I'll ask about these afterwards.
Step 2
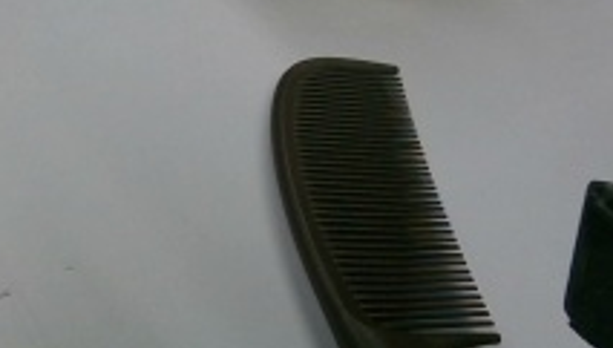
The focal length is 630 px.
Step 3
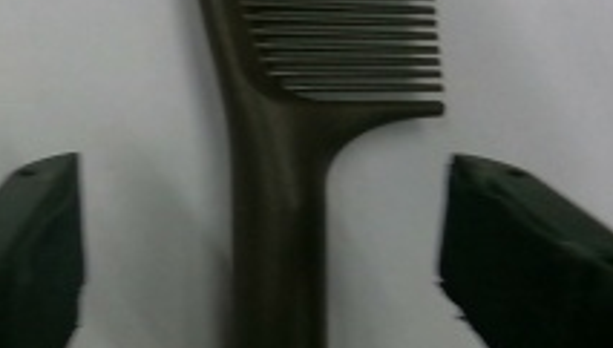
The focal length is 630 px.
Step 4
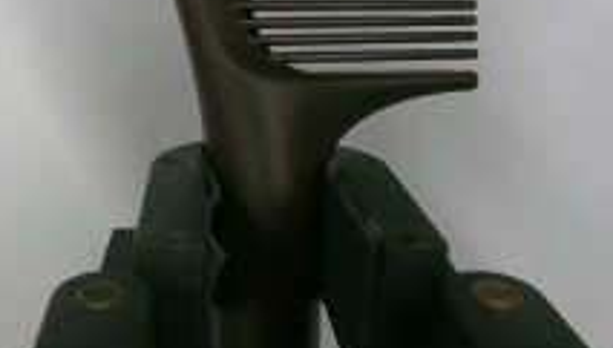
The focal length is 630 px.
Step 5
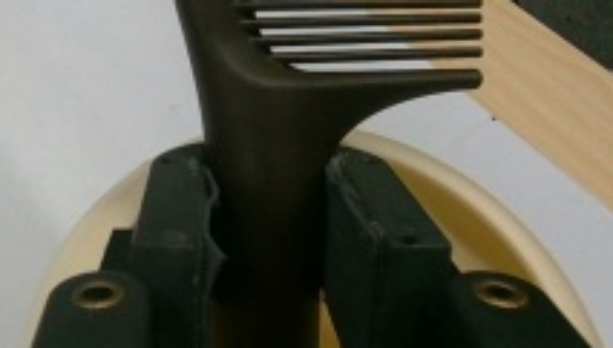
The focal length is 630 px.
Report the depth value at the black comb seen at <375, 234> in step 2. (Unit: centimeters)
18.6 cm
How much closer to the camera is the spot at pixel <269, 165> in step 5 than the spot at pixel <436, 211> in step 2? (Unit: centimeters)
10.7 cm
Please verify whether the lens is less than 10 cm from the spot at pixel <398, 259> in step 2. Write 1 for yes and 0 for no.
0
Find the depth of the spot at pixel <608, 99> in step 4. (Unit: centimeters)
16.8 cm
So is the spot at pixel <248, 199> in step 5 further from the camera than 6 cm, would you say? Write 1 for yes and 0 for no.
1
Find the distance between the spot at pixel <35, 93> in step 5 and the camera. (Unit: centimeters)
23.6 cm
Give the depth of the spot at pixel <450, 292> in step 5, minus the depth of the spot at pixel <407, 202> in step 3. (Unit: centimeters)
-6.3 cm
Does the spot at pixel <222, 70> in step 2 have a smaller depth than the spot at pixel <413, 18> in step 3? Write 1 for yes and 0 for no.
0
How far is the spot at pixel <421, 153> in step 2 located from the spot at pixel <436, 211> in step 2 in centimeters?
2.2 cm
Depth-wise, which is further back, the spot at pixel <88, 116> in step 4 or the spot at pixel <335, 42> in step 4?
the spot at pixel <88, 116> in step 4
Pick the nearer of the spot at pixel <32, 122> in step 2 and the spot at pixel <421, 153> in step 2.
the spot at pixel <32, 122> in step 2
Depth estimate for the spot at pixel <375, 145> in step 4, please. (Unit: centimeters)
15.6 cm
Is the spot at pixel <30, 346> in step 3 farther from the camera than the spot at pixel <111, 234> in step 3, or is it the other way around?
the spot at pixel <111, 234> in step 3
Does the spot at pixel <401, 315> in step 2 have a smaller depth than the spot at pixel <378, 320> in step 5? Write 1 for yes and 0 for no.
0
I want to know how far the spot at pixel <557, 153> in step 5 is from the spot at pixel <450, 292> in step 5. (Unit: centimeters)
24.0 cm
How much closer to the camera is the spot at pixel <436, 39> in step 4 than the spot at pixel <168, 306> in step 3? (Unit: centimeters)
2.8 cm
